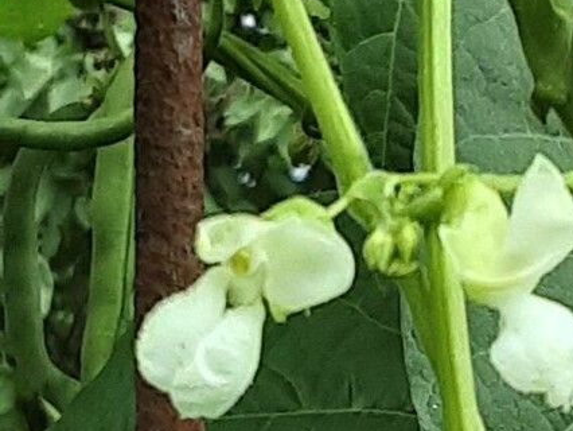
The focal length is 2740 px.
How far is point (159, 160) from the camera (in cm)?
34.3
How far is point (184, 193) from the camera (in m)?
0.344
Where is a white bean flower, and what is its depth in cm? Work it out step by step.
Location: (515, 276)
Edge pixels: (478, 179), (564, 408)
Span in the image = sqrt((564 - 478)^2 + (408 - 179)^2) = 245 px
Real span ≈ 2.3 cm
Depth = focal length * real span / span in the image = 2740 * 2.3 / 245 = 25.7 cm
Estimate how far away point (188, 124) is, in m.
0.345
